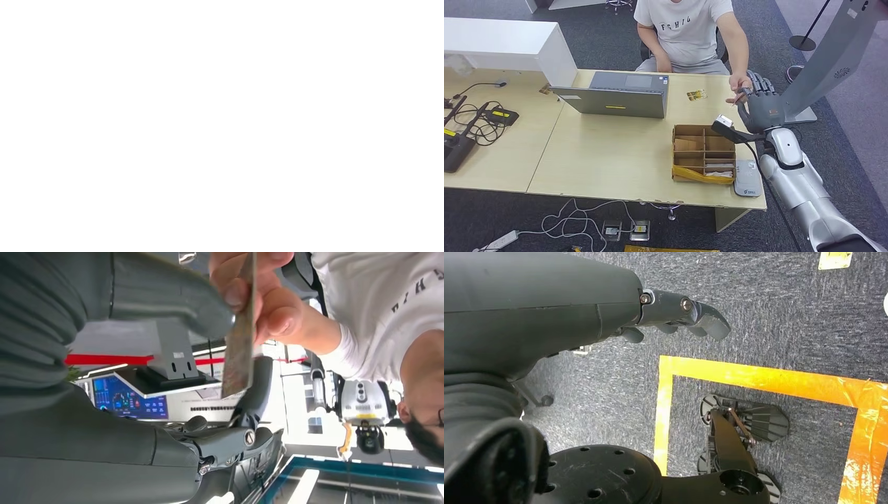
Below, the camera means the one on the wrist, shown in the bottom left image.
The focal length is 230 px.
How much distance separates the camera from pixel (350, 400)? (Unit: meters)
1.542 meters
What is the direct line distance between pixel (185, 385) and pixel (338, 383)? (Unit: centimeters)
113.8 centimeters
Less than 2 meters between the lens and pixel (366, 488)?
no
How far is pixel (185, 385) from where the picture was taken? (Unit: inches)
44.6 inches
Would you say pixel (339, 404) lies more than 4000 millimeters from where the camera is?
no
